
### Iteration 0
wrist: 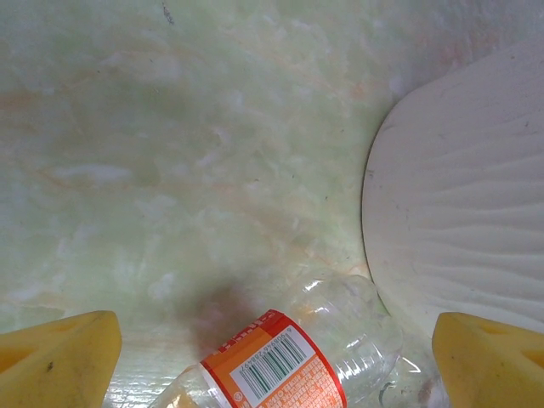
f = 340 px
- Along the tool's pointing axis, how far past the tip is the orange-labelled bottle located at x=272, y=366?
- around 1.6 centimetres
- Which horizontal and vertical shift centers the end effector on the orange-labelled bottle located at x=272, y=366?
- left 0.1 centimetres, down 5.1 centimetres

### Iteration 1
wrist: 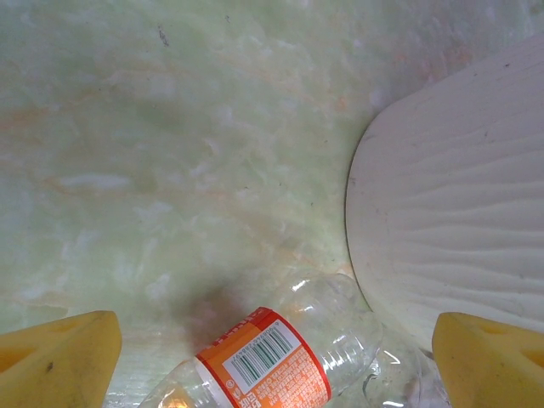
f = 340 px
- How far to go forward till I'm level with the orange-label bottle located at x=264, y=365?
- around 2.3 centimetres
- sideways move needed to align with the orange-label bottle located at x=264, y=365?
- left 0.5 centimetres

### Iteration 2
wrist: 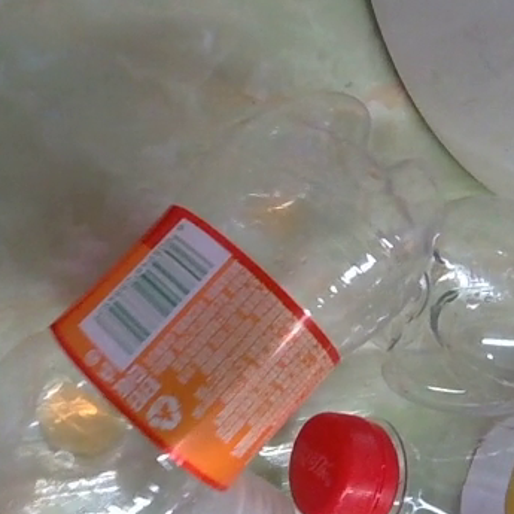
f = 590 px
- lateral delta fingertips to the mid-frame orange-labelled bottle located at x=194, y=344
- left 0.6 centimetres
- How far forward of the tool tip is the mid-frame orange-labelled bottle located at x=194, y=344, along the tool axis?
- around 2.7 centimetres

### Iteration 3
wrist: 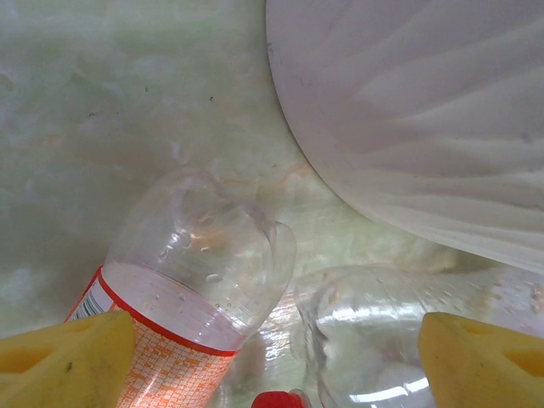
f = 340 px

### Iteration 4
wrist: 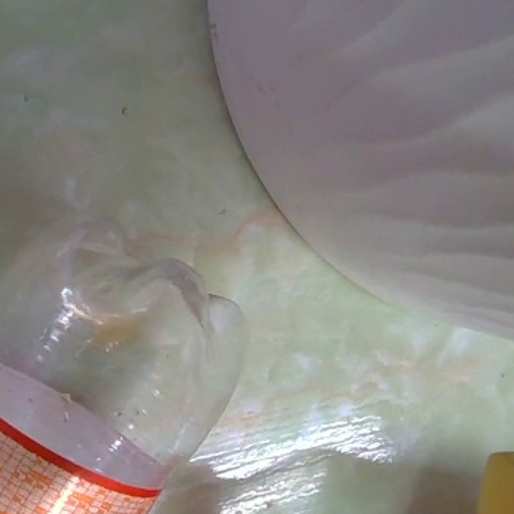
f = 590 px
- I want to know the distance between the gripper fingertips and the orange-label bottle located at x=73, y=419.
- around 4.2 centimetres
